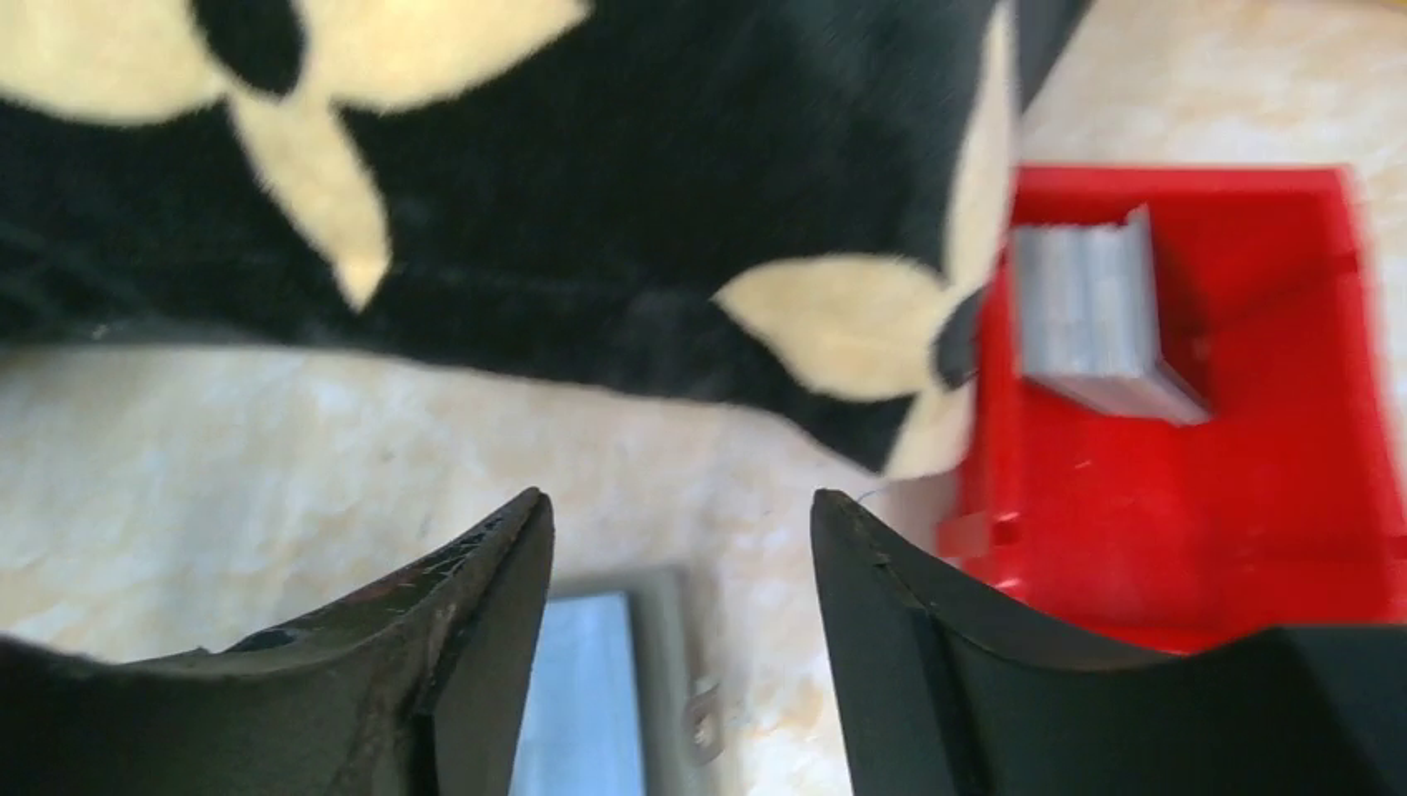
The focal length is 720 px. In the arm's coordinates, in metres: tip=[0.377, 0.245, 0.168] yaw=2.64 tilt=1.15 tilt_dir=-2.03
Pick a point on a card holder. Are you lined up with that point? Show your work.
Card holder: pixel (584, 697)
Spot straight below the gripper: (729, 553)
Offset right in the picture ≈ -0.053 m
Offset up in the picture ≈ -0.054 m
Picture right, in the arm's axes = (cos(yaw), sin(yaw)) = (cos(2.64), sin(2.64)) = (-0.877, 0.481)
Picture up, in the arm's axes = (-sin(yaw), cos(yaw)) = (-0.481, -0.877)
Move = offset right × picture right + offset up × picture up = -0.053 × (-0.877, 0.481) + (-0.054) × (-0.481, -0.877) = (0.072, 0.022) m
Target = tip + move = (0.377, 0.245) + (0.072, 0.022) = (0.449, 0.267) m
Distance to move = √(0.072² + 0.022²) = 0.075 m
Lined up (within 0.02 m)? 0.075 ≥ 0.02, so no
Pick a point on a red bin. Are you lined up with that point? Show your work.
Red bin: pixel (1228, 481)
Spot straight below the gripper: (729, 553)
Offset right in the picture ≈ 0.189 m
Offset up in the picture ≈ 0.023 m
Picture right, in the arm's axes = (cos(yaw), sin(yaw)) = (cos(2.64), sin(2.64)) = (-0.877, 0.481)
Picture up, in the arm's axes = (-sin(yaw), cos(yaw)) = (-0.481, -0.877)
Move = offset right × picture right + offset up × picture up = 0.189 × (-0.877, 0.481) + 0.023 × (-0.481, -0.877) = (-0.177, 0.071) m
Target = tip + move = (0.377, 0.245) + (-0.177, 0.071) = (0.200, 0.316) m
Distance to move = √((-0.177)² + 0.071²) = 0.191 m
Lined up (within 0.02 m)? 0.191 ≥ 0.02, so no
